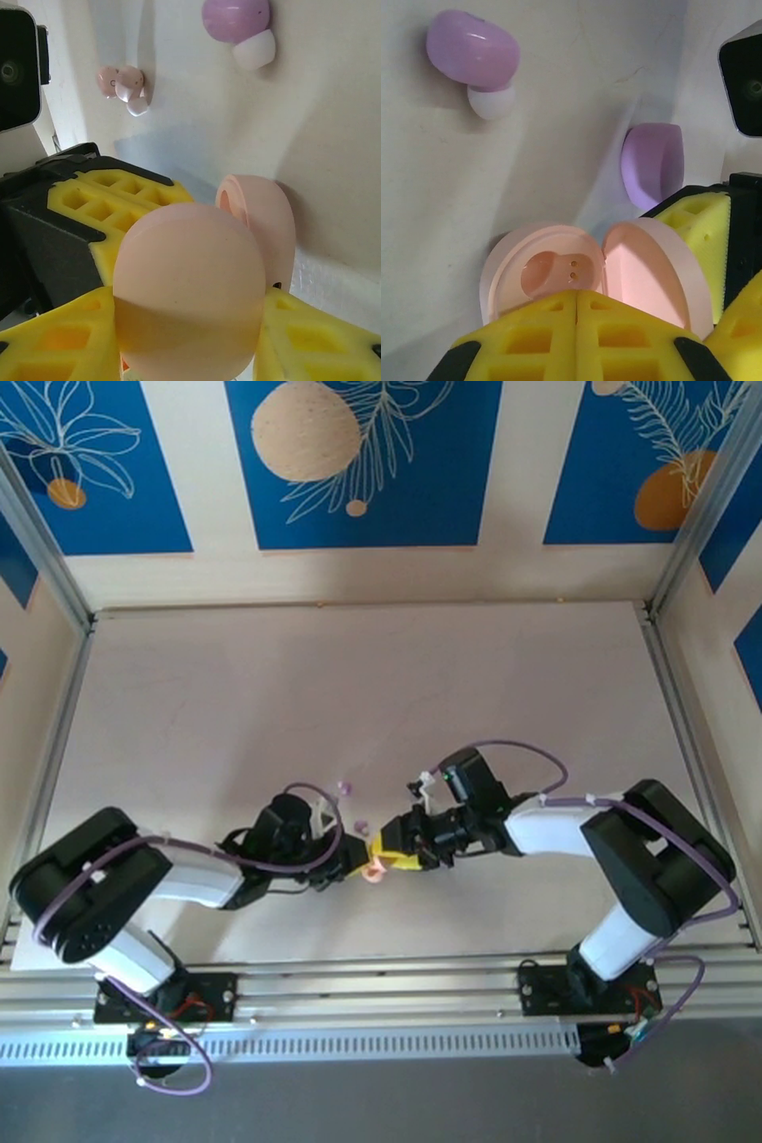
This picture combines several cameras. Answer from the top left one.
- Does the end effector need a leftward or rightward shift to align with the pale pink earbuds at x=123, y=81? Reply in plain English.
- Left, I think.
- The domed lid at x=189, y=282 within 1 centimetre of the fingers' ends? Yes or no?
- No.
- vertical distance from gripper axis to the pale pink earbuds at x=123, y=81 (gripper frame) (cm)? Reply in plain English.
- Target offset 4.8 centimetres up.
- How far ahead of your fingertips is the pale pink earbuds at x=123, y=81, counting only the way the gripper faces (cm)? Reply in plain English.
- Estimated 11.6 centimetres.
